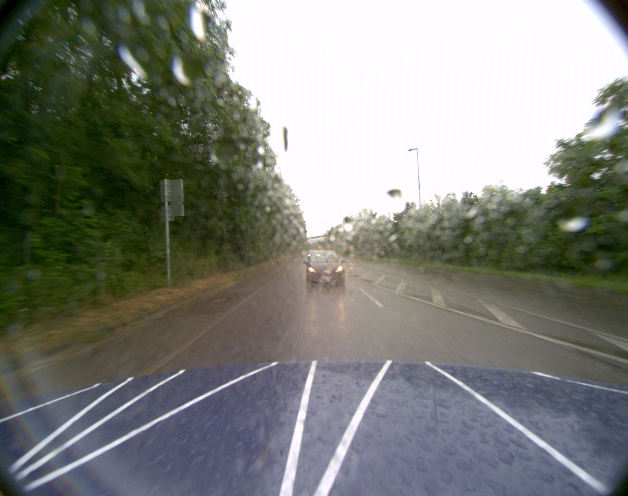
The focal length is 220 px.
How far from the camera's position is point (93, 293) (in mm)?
5381

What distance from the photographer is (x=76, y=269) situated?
16.9 feet

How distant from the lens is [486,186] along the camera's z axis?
1525cm

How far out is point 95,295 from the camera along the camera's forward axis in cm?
543

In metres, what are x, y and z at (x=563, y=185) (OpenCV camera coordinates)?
(11.98, -3.11, 10.64)

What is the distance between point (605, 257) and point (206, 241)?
60.8ft

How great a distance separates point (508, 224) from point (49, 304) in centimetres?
1807

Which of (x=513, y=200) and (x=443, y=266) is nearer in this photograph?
(x=513, y=200)

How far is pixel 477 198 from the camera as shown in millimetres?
16617

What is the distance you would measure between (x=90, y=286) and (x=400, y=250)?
1072 inches

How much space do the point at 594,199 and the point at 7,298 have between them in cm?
1721

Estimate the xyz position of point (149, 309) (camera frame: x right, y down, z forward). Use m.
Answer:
(-4.65, 1.67, 6.20)

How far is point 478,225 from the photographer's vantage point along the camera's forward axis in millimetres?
15597

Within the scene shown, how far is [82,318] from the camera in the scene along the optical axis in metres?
4.94

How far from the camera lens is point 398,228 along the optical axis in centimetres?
2801

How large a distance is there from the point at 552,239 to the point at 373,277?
7.59 m

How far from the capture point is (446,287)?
338 inches

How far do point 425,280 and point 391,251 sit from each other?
60.7 ft

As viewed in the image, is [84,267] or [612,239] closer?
[84,267]

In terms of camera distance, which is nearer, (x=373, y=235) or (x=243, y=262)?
(x=243, y=262)

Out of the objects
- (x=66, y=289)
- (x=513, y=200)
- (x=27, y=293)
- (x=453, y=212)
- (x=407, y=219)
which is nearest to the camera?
(x=27, y=293)

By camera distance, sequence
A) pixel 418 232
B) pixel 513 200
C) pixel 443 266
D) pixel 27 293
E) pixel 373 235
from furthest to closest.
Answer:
pixel 373 235 > pixel 418 232 > pixel 443 266 > pixel 513 200 > pixel 27 293

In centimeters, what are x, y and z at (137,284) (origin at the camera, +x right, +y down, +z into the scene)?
(-559, 106, 693)
